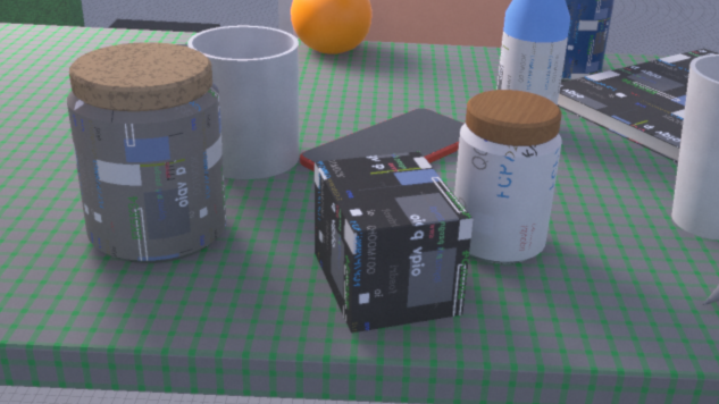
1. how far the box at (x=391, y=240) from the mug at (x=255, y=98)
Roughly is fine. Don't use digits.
Two hundred four millimetres
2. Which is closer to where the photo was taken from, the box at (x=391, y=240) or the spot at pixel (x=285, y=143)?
The box at (x=391, y=240)
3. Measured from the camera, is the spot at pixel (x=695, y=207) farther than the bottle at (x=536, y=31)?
No
